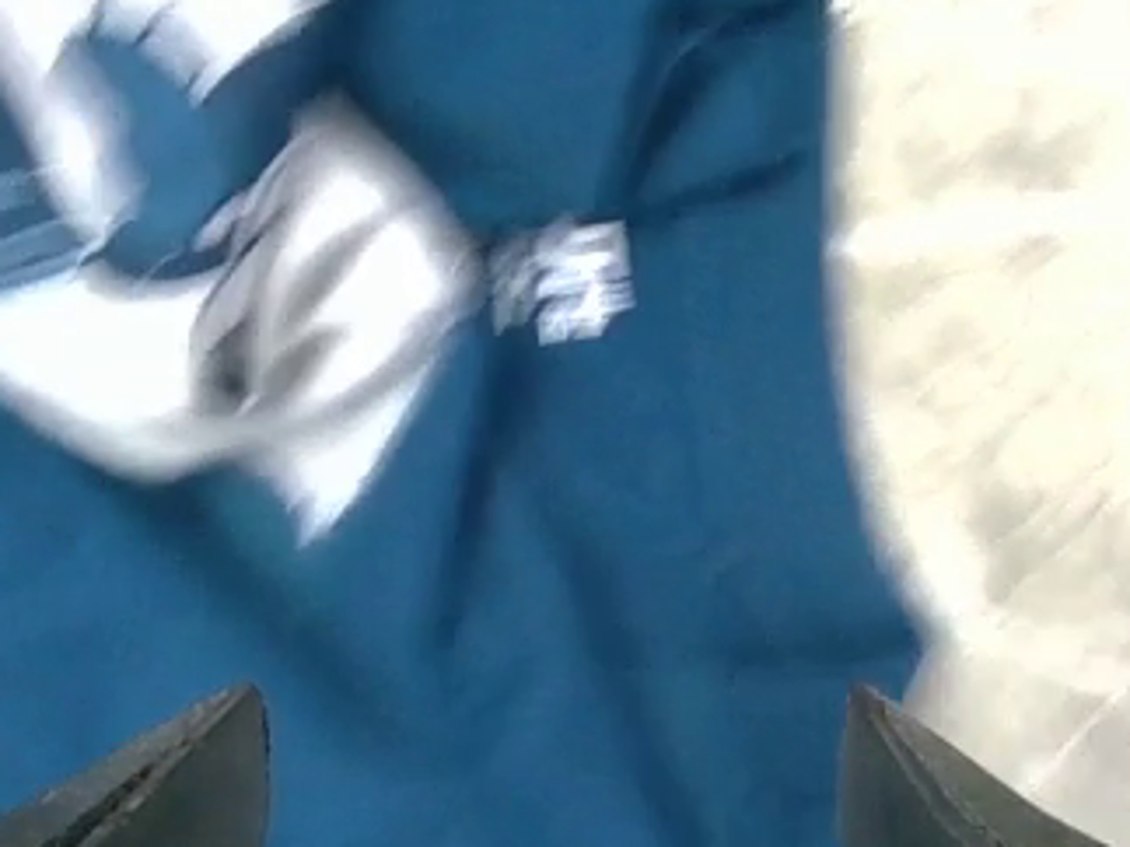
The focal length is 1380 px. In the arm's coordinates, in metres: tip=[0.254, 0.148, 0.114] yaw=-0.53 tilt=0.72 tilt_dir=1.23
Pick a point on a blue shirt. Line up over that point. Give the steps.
Blue shirt: at (533, 666)
Going straight down, the gripper lands at: (665, 562)
Offset right in the picture ≈ -0.023 m
Offset up in the picture ≈ -0.019 m
Picture right, in the arm's axes = (cos(yaw), sin(yaw)) = (cos(-0.53), sin(-0.53)) = (0.863, -0.506)
Picture up, in the arm's axes = (-sin(yaw), cos(yaw)) = (0.506, 0.863)
Move = offset right × picture right + offset up × picture up = -0.023 × (0.863, -0.506) + (-0.019) × (0.506, 0.863) = (-0.029, -0.005) m
Target = tip + move = (0.254, 0.148) + (-0.029, -0.005) = (0.225, 0.143) m
Length of the move = √((-0.029)² + (-0.005)²) = 0.029 m
Lined up before moving (within 0.02 m)? 0.029 ≥ 0.02, so no
